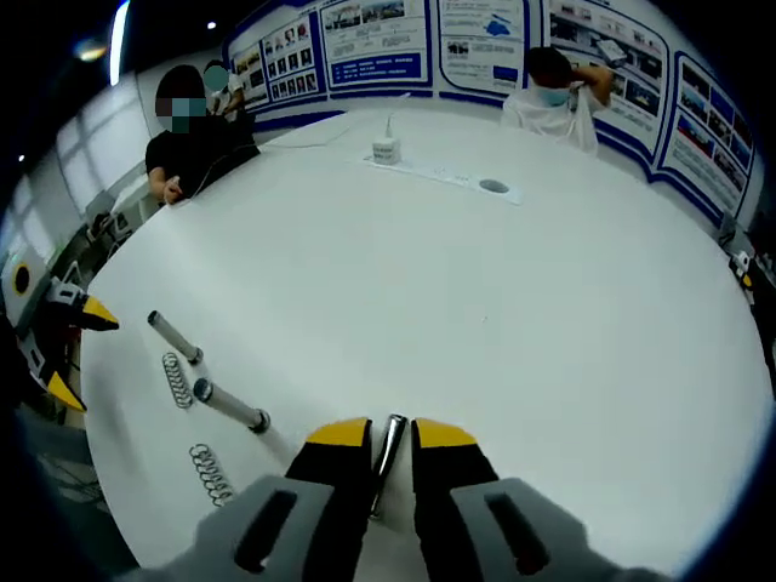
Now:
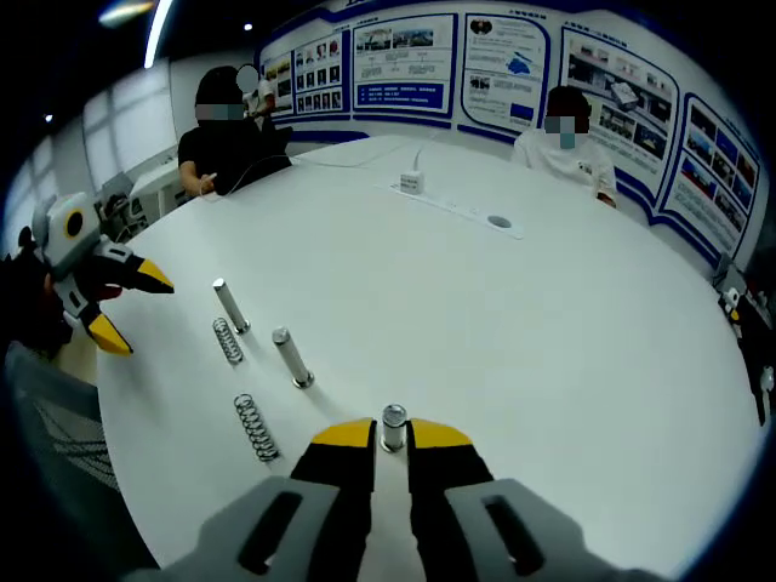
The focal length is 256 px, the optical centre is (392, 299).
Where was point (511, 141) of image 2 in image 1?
[498, 104]
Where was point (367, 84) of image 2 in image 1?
[341, 62]
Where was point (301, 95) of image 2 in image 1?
[274, 82]
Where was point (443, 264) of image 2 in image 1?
[428, 247]
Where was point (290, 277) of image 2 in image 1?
[245, 285]
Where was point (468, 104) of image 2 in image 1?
[448, 71]
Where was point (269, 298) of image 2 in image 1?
[223, 316]
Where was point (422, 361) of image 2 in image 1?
[404, 388]
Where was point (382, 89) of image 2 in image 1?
[357, 65]
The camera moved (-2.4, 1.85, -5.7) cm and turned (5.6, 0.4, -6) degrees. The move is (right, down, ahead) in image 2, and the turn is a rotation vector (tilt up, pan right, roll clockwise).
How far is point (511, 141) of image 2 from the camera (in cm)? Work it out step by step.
Match in image 1: (498, 104)
Lens distortion: too large to triangulate
Depth ≈ 159.0 cm
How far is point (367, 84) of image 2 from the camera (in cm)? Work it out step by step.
Match in image 1: (341, 62)
Lens distortion: too large to triangulate
Depth ≈ 193.8 cm
